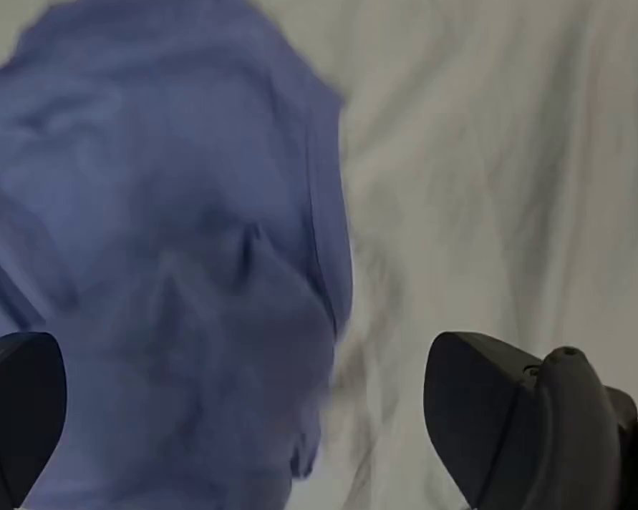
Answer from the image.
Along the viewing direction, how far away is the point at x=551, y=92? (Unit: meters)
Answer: 0.233
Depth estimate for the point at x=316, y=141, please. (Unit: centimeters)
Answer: 23.4
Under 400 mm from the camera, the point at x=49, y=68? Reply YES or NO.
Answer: YES
